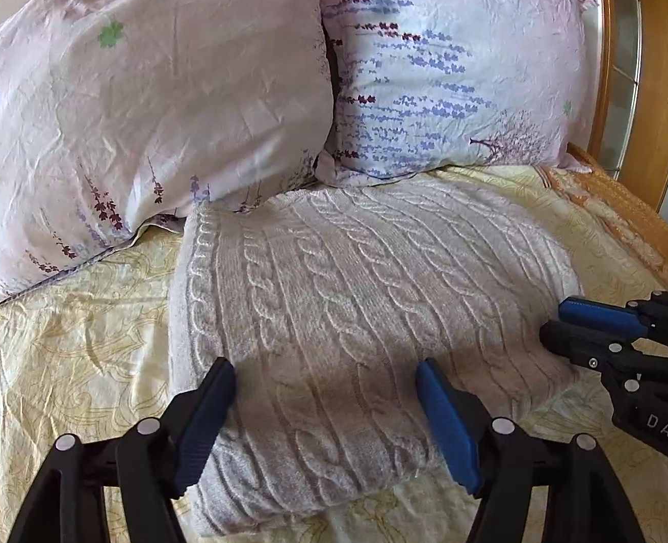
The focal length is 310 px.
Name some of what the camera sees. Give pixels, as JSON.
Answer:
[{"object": "wooden door", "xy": [660, 82]}, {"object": "pale cable-knit sweater", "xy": [354, 321]}, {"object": "yellow patterned bedspread", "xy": [48, 362]}]

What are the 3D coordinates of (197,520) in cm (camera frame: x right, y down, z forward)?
(-4.8, 8.8, 7.7)

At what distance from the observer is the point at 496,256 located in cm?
15.5

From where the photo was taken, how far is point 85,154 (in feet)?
0.596

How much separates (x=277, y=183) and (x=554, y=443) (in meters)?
0.296

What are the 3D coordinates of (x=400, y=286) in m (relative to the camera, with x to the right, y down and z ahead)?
(0.030, 0.007, 0.141)

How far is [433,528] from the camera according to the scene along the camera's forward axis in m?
0.096

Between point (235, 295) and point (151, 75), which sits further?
point (151, 75)

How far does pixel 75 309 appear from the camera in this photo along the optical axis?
0.692 feet

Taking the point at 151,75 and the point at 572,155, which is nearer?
the point at 151,75

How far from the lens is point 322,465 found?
8.9cm

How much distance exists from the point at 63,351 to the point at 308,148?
29.3 centimetres

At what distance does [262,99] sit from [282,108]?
0.022m

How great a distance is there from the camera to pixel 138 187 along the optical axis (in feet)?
0.744

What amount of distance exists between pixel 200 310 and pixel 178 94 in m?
0.187

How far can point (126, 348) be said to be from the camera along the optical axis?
18.2 cm

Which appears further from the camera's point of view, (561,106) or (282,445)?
(561,106)

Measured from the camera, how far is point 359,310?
0.422ft
